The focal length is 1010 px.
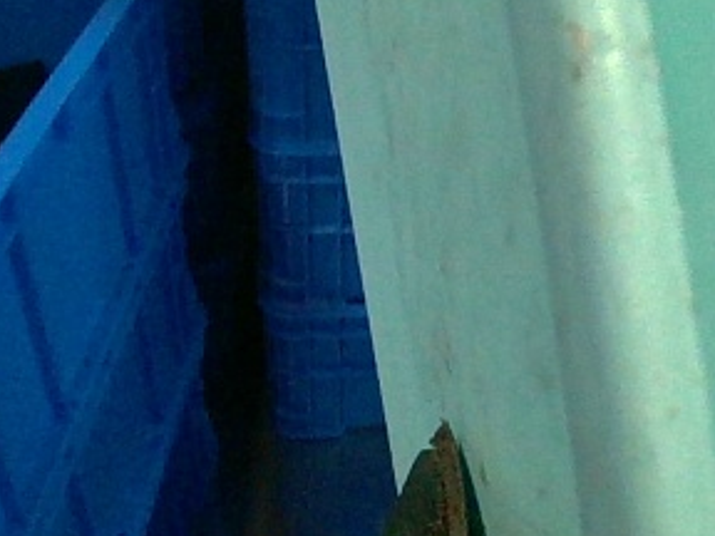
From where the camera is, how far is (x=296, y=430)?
904mm

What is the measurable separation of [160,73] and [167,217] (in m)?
0.094

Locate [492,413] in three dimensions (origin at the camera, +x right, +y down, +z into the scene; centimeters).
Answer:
(1.2, 1.3, 8.8)

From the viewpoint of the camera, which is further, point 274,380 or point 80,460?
point 274,380

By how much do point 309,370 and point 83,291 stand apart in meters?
0.343

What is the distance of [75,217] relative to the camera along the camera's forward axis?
513 millimetres

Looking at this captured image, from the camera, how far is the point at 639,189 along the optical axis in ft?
0.183

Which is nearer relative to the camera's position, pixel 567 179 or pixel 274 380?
pixel 567 179

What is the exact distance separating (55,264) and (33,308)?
33 mm

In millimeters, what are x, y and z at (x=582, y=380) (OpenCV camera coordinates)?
(14, 7, 61)

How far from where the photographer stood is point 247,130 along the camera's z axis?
80.4cm

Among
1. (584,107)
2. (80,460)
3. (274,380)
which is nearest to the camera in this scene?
(584,107)

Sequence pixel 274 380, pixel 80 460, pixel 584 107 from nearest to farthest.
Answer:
pixel 584 107 < pixel 80 460 < pixel 274 380

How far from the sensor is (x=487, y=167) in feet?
0.262

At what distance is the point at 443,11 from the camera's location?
8.5 centimetres

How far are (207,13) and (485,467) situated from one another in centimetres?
66.2

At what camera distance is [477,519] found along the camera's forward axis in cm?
9.3

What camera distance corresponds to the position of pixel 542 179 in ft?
0.204

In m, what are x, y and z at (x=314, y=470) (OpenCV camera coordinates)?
(-0.039, 0.181, 0.898)

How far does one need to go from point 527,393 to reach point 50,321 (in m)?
0.444

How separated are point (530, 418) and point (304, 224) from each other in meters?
0.680

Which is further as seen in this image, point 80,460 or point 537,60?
point 80,460

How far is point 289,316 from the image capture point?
80.8 centimetres
